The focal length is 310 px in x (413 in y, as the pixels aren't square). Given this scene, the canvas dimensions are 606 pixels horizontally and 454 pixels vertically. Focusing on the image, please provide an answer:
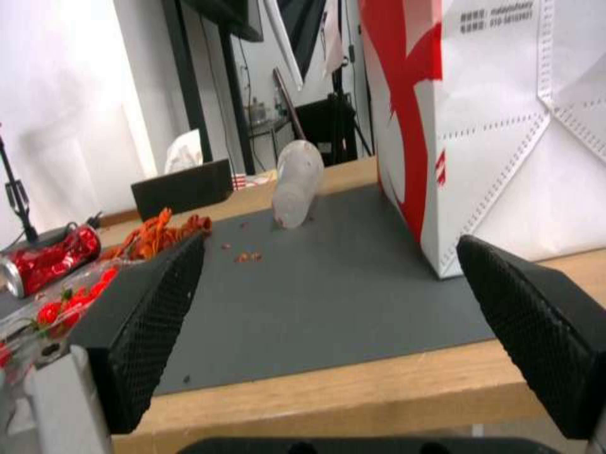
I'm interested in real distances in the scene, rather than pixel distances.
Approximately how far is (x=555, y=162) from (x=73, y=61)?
100.9cm

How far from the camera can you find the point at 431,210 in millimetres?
272

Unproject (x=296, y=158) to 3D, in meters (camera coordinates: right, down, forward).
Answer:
(-0.014, -0.090, 0.532)

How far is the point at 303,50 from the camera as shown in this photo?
1.308 m

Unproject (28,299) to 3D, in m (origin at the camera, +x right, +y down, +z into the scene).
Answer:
(-0.444, 0.086, 0.490)

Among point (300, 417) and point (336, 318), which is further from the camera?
point (336, 318)

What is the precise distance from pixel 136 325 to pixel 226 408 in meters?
0.154

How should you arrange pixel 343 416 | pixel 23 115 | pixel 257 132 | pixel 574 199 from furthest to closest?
pixel 257 132 → pixel 23 115 → pixel 574 199 → pixel 343 416

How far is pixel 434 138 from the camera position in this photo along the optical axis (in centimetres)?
24.9

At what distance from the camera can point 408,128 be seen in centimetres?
29.7

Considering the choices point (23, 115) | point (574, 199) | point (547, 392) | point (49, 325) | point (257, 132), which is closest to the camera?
point (547, 392)

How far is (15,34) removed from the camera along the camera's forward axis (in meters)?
0.782

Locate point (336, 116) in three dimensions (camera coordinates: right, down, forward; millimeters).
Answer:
(220, -568, 2080)

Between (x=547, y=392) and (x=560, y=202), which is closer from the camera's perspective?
(x=547, y=392)

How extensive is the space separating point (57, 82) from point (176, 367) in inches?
33.86

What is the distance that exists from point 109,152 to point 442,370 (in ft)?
2.921

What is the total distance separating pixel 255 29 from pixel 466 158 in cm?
134.9

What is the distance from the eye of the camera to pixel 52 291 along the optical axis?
0.477 m

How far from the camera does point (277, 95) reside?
2670mm

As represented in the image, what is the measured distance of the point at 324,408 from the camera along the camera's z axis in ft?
0.626

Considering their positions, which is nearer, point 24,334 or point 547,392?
point 547,392

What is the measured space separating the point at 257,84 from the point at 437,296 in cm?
264.2

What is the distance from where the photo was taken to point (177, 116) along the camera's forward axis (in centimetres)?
98.4
